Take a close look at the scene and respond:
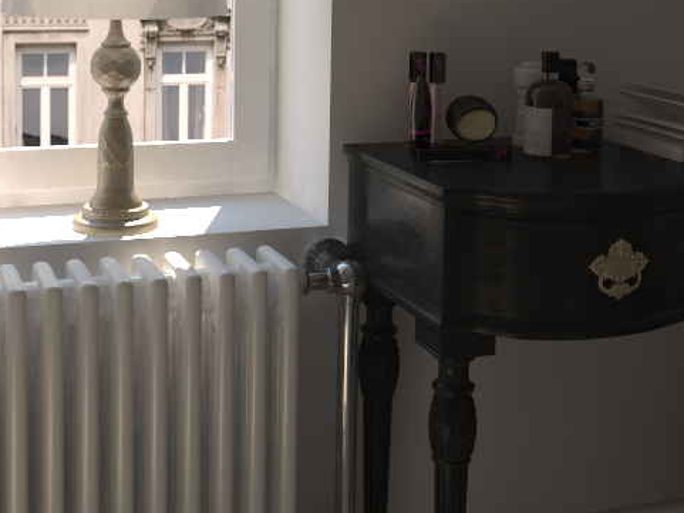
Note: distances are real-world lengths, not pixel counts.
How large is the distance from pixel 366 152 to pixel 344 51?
166 millimetres

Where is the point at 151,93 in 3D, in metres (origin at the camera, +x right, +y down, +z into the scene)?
(-0.32, -0.27, 2.08)

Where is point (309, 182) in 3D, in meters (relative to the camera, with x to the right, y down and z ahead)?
(-0.05, -0.12, 2.04)

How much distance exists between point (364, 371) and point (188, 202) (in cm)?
41

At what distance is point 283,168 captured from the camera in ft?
7.07

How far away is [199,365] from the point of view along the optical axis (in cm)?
177

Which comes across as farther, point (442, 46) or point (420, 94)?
point (442, 46)

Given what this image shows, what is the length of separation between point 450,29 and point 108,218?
0.61m

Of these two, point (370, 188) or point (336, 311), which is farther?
point (336, 311)

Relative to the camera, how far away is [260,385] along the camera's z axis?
71.4 inches

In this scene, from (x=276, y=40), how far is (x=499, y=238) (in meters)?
0.68

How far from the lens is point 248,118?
2.14m

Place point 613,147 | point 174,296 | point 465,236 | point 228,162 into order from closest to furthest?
point 465,236
point 174,296
point 613,147
point 228,162

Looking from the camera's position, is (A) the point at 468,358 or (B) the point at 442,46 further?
(B) the point at 442,46

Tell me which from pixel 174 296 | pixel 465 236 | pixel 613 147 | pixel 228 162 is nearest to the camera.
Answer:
pixel 465 236

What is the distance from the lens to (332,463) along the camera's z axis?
81.7 inches

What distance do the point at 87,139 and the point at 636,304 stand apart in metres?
0.92

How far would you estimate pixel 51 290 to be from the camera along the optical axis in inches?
65.8

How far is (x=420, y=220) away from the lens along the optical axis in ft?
5.64

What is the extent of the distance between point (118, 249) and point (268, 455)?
1.24 ft

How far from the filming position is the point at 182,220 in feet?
6.50

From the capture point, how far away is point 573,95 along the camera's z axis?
1.91 metres

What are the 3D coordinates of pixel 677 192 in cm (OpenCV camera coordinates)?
(45, -9, 169)
